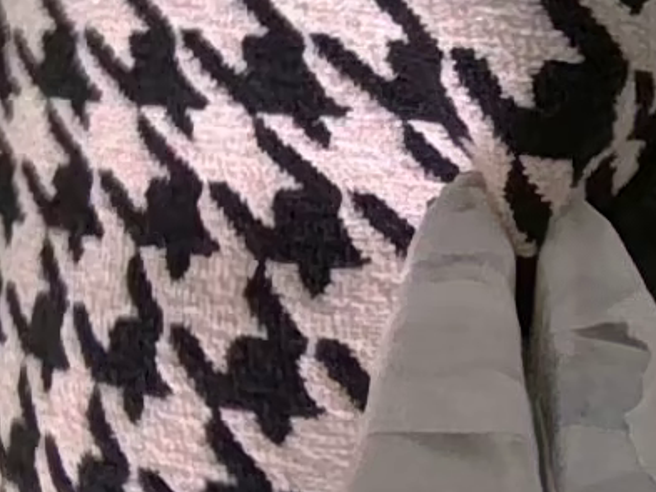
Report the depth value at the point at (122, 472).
20.1 cm
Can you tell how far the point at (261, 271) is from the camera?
18.1 cm
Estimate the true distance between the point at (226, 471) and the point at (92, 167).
6.6 cm
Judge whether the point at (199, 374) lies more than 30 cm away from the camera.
no
